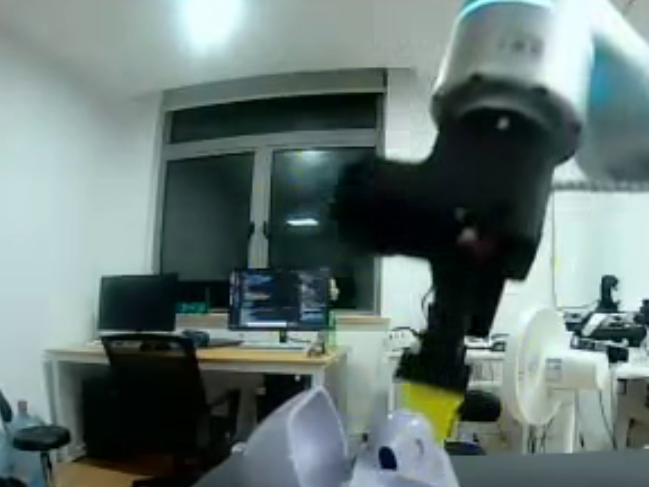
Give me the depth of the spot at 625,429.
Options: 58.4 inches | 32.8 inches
58.4 inches
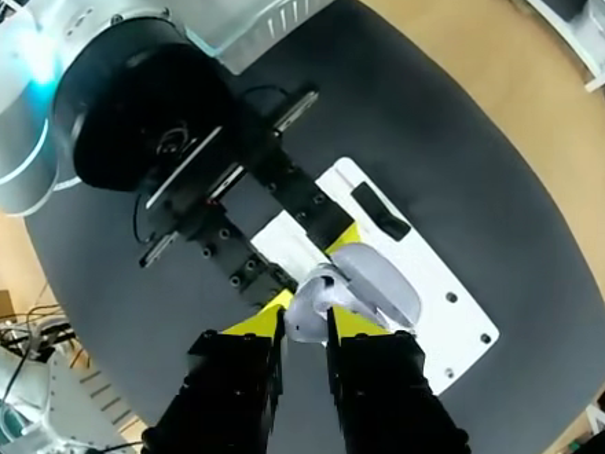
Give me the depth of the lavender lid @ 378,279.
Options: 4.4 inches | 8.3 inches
4.4 inches
